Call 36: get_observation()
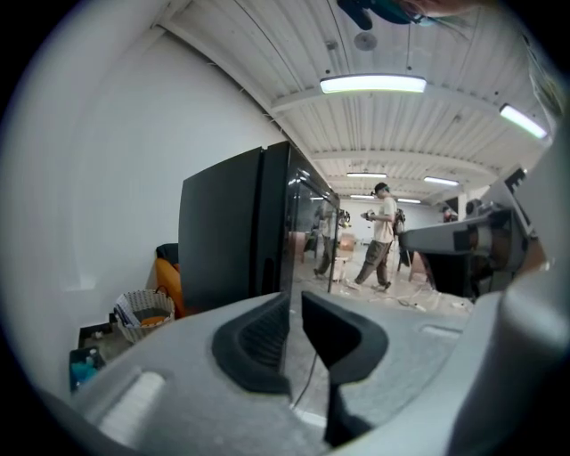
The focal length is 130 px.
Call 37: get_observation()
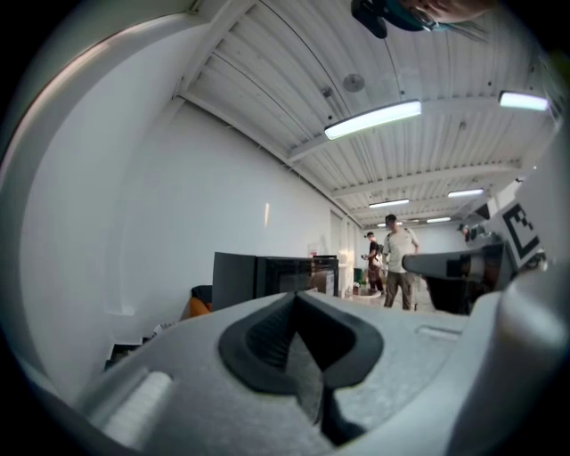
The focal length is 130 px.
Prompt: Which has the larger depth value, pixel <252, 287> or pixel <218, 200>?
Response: Pixel <218, 200>

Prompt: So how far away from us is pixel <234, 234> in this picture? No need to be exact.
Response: About 1.56 m

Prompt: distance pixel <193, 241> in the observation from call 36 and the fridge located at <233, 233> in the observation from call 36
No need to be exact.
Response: About 0.15 m

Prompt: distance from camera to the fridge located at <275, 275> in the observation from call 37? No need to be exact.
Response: About 0.30 m

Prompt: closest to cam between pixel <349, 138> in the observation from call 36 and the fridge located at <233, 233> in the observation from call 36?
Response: The fridge located at <233, 233> in the observation from call 36

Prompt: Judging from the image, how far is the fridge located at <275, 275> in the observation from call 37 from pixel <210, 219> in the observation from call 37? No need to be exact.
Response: About 1.37 m

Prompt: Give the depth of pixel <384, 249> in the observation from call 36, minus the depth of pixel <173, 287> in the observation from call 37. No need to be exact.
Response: 0.69 m

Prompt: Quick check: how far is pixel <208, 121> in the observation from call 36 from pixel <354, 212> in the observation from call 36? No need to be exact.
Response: About 4.63 m

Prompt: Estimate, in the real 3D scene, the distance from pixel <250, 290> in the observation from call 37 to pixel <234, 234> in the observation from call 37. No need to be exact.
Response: About 1.39 m

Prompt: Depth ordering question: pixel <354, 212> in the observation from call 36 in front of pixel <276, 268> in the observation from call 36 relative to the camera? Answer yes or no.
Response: No

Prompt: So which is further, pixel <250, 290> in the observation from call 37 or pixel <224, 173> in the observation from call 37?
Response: Pixel <224, 173> in the observation from call 37

